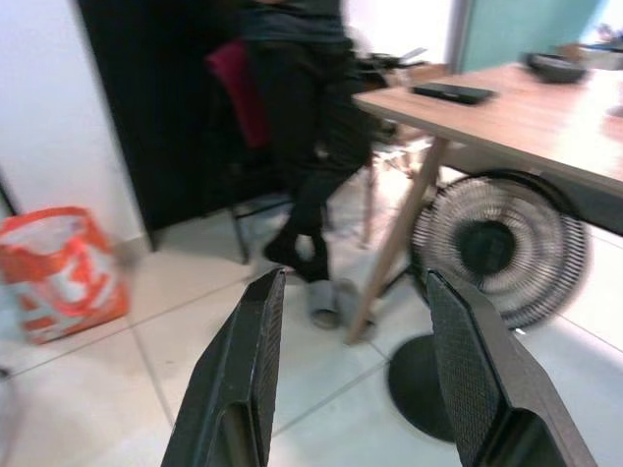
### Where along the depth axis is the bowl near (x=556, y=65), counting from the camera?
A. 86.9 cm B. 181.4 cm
A. 86.9 cm

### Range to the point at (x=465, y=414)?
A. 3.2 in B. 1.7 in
A. 3.2 in

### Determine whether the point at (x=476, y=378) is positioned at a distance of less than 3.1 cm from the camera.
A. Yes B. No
B. No

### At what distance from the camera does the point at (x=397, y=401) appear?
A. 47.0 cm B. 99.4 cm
B. 99.4 cm

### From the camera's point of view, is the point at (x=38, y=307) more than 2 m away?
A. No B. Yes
A. No

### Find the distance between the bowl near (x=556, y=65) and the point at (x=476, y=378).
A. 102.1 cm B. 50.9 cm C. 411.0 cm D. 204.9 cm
A. 102.1 cm

